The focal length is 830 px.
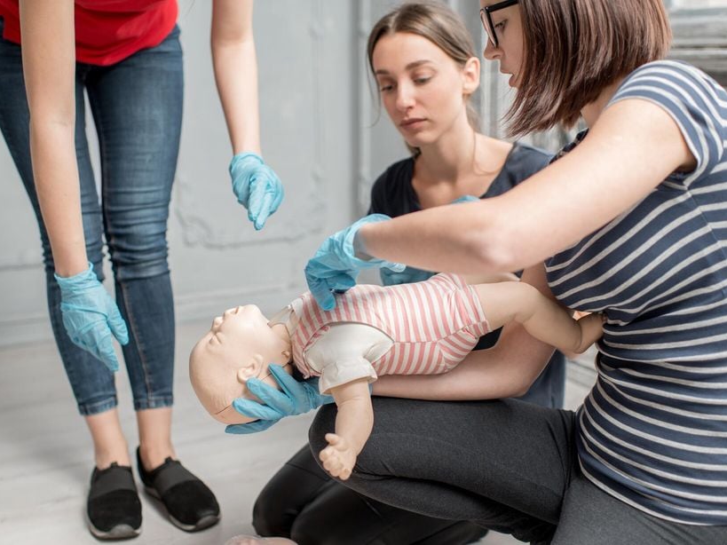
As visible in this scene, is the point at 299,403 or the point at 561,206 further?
the point at 299,403

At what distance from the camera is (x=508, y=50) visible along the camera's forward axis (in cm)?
108

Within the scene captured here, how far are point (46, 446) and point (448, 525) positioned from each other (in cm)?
112

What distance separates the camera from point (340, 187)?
10.9 feet

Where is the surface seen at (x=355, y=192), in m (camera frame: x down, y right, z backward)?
(-0.33, -0.03, -3.34)

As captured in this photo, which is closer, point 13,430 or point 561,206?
point 561,206

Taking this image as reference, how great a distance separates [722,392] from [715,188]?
25cm

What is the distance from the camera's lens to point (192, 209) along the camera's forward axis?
299 centimetres

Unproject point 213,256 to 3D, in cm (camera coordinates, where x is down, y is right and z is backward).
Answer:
(-6, -56, -310)

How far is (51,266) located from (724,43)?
1649 mm

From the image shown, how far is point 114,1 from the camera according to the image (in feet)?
4.90

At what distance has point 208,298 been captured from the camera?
309cm

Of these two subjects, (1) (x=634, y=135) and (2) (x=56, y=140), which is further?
(2) (x=56, y=140)

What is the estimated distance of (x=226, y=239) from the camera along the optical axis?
309cm

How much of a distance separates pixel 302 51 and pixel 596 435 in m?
2.25

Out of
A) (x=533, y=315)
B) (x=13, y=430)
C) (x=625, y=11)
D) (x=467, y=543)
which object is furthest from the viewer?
(x=13, y=430)

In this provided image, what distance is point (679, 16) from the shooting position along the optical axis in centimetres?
224

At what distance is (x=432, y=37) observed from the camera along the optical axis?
1711 millimetres

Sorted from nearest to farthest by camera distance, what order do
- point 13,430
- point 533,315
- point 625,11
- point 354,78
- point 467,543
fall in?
point 625,11 < point 533,315 < point 467,543 < point 13,430 < point 354,78

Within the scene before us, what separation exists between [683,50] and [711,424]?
1.39 meters

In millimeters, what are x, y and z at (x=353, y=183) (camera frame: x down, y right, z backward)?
(-361, -40, -3340)

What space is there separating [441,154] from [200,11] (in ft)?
4.80

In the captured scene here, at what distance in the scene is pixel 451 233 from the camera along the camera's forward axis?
887 mm
